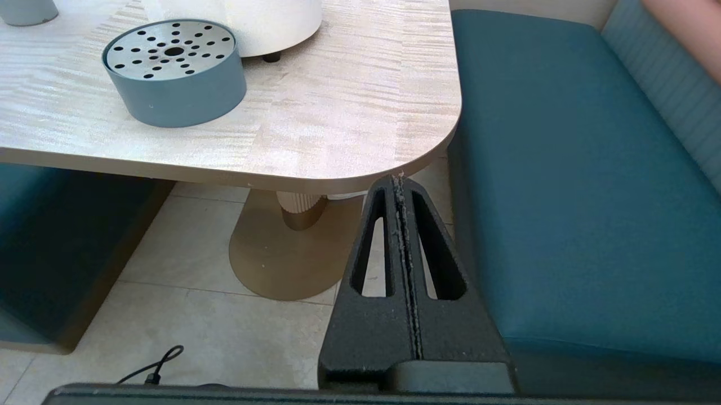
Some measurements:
Operator: how far away is the point at 374,72 from the camera in this shot
Roughly is fine.
Robot: Around 16 inches.
Operator: Measure how far the point at 231,310 and the point at 50,311 are from each other. Roughly is fine.
Robot: That's roughly 16 inches.
Operator: How far from the point at 110,300 is the point at 517,293? Roughly is fine.
Robot: Around 43 inches, point to point.
Operator: The point at 231,310 — depth? Roughly is fine.
Robot: That's 40 inches.
Operator: What is the distance between the camera and the point at 304,330? Roughly is fine.
Robot: It's about 39 inches away.
